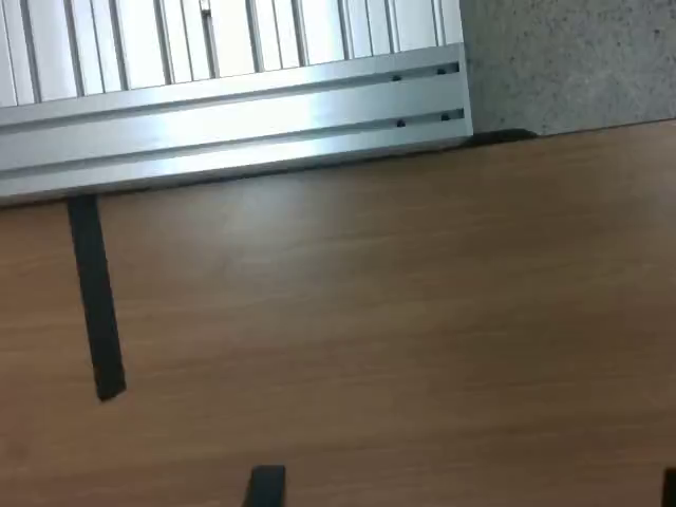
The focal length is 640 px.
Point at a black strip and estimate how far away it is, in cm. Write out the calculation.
Position in the image: (97, 296)
Edges: (82, 300), (112, 295)
Apparent span = √((112 − 82)² + (300 − 295)²) = 30 px
Actual span ≈ 2.4 cm
Distance from the camera = focal length × actual span ÷ apparent span = 640 × 2.4 ÷ 30 = 51.2 cm
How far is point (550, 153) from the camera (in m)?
0.484
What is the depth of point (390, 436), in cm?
50.0
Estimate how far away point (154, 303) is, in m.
0.504
